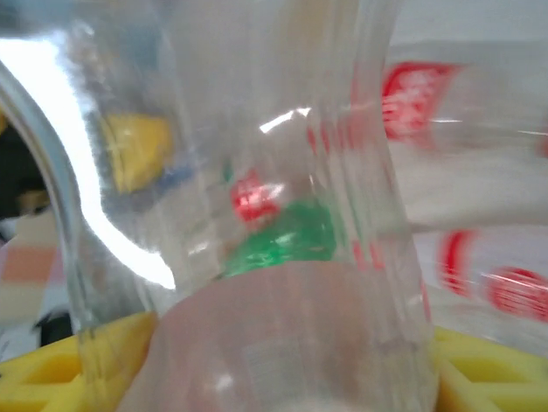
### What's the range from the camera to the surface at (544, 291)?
18.0cm

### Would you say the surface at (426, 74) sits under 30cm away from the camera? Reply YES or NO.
YES

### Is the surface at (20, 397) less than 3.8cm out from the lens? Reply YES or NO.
NO

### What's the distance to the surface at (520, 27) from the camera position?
25.1cm

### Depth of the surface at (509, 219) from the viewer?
23.5cm

